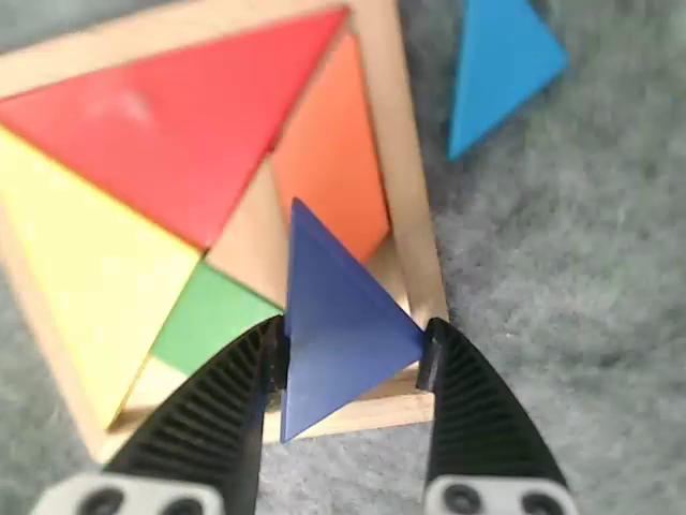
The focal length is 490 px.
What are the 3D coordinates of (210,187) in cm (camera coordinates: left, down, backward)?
(3.3, -1.7, -12.9)

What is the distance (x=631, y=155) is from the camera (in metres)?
0.12

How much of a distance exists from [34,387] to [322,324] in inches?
4.83

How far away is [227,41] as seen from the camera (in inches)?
4.58

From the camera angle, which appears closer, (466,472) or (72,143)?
(466,472)

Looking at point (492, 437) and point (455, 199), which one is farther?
point (455, 199)

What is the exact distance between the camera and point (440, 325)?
114mm

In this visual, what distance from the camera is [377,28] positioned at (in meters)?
0.11

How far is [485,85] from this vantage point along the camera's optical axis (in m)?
0.11

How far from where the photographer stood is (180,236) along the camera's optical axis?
13.5 cm

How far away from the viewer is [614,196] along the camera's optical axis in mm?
124

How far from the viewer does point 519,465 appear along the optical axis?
8.0cm

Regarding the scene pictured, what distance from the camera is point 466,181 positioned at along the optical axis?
0.420 feet

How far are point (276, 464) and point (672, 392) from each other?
0.399ft

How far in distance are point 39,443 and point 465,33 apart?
0.19 metres

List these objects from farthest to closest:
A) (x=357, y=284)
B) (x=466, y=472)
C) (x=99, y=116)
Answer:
(x=99, y=116)
(x=357, y=284)
(x=466, y=472)

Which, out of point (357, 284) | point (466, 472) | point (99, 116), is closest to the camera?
point (466, 472)

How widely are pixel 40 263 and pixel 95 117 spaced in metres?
0.05

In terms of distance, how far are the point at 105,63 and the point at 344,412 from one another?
11.4 centimetres

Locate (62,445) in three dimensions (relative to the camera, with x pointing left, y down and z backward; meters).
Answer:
(0.099, 0.070, -0.175)

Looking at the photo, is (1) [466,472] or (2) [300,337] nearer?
(1) [466,472]

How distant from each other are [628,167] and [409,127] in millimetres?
56

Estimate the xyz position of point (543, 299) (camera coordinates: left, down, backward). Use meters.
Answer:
(-0.057, 0.013, -0.135)
